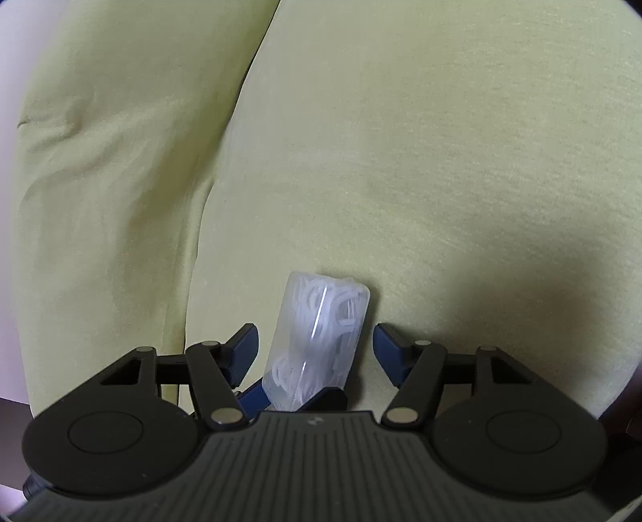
Comparing the spot at pixel (205, 302) with the spot at pixel (348, 353), the object at greater depth is the spot at pixel (205, 302).
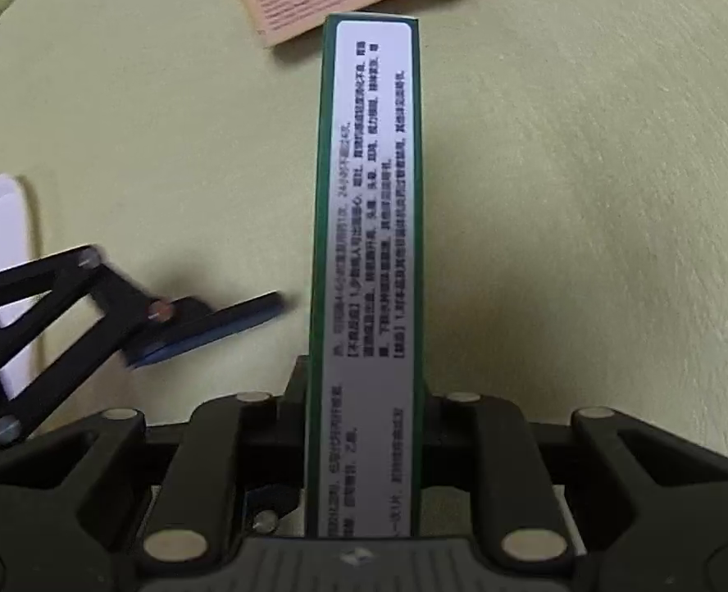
Comparing the spot at pixel (126, 483) with the spot at pixel (598, 106), the object at greater depth is the spot at pixel (598, 106).
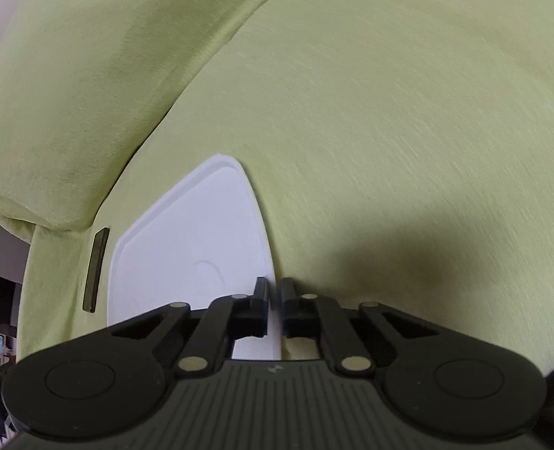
Comparing the spot at pixel (254, 97) with the spot at pixel (255, 149), the object at greater depth is the spot at pixel (254, 97).
